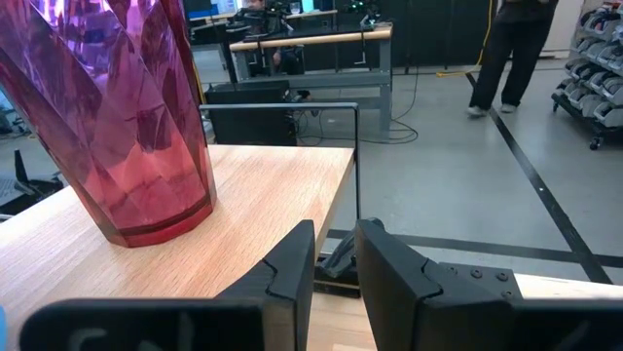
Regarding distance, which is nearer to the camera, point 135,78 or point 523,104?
point 135,78

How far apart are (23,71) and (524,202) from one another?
215.6 cm

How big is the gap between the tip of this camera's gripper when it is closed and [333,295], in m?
0.217

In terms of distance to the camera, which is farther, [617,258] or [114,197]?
[617,258]

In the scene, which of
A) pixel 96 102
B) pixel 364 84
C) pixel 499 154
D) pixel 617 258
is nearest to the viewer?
pixel 96 102

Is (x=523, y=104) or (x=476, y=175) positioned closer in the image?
(x=476, y=175)

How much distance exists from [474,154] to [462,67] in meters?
2.179

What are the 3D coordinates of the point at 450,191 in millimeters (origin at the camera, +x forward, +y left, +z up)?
(1942, -874, -87)

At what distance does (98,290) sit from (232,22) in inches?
123.82

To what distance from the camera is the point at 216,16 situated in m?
2.860

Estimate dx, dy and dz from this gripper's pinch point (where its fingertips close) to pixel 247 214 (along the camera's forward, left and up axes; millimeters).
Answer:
(67, 45, -2)

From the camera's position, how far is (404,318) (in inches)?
2.80

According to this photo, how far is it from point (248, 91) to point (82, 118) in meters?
2.258

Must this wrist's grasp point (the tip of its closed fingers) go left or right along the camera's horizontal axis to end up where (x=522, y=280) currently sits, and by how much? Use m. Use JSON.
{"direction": "right", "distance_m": 0.190}

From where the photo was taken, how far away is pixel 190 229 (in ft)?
0.561

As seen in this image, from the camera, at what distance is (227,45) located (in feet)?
9.098

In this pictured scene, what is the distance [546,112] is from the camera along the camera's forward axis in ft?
9.362

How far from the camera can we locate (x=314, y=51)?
107.97 inches

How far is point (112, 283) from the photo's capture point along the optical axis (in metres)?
0.138

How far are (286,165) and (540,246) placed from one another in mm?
1743

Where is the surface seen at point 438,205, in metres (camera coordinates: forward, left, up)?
(1.836, -0.757, -0.162)

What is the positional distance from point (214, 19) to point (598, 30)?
3023mm

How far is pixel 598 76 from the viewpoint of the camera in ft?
7.413

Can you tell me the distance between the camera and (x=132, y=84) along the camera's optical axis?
0.453ft

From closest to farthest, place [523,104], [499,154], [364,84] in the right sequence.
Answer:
[499,154], [364,84], [523,104]

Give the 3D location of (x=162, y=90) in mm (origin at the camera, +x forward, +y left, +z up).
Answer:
(148, 70, 41)

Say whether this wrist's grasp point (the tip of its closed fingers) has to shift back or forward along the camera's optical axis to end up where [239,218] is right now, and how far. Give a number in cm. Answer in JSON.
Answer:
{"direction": "forward", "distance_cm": 6.4}
